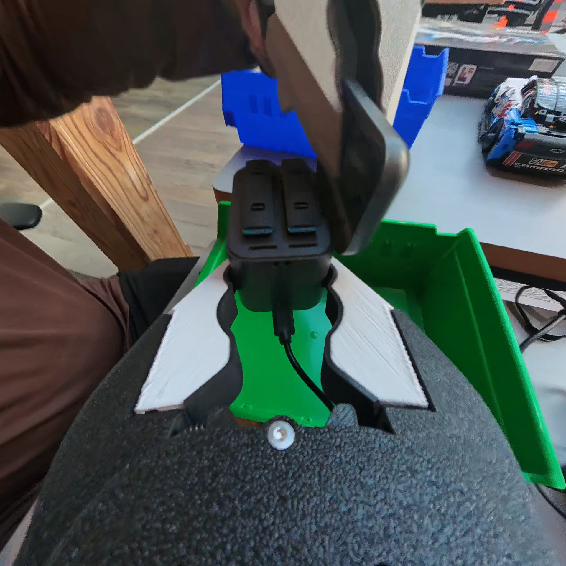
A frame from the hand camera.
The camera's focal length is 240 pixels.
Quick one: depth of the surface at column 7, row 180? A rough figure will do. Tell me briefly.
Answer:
The z-distance from the camera to the surface at column 7, row 180 is 70 in.
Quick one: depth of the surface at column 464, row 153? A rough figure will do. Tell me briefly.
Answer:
The z-distance from the camera to the surface at column 464, row 153 is 15 in.
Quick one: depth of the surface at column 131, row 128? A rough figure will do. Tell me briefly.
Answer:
The z-distance from the camera to the surface at column 131, row 128 is 88 in.
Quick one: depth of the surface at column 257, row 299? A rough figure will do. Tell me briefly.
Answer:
The z-distance from the camera to the surface at column 257, row 299 is 5 in.
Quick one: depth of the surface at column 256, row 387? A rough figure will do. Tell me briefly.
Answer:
The z-distance from the camera to the surface at column 256, row 387 is 10 in.
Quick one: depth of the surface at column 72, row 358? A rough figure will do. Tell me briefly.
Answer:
The z-distance from the camera to the surface at column 72, row 358 is 12 in.
